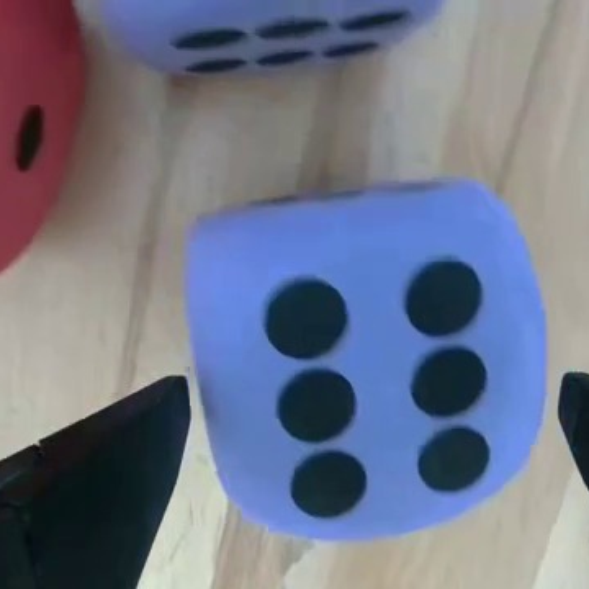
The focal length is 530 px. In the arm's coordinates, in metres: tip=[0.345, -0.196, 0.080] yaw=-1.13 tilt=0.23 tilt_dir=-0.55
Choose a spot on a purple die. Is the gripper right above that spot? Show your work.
Purple die: pixel (360, 354)
Where the gripper would land: (374, 392)
Offset right in the picture ≈ -0.005 m
Offset up in the picture ≈ 0.011 m
Picture right, in the arm's axes = (cos(yaw), sin(yaw)) = (cos(-1.13), sin(-1.13)) = (0.427, -0.904)
Picture up, in the arm's axes = (-sin(yaw), cos(yaw)) = (0.904, 0.427)
Move = offset right × picture right + offset up × picture up = -0.005 × (0.427, -0.904) + 0.011 × (0.904, 0.427) = (0.008, 0.009) m
New position = tip + move = (0.345, -0.196) + (0.008, 0.009) = (0.353, -0.187) m
Length of the move = √(0.008² + 0.009²) = 0.012 m
Lined up (within 0.02 m)? 0.012 < 0.02, so yes
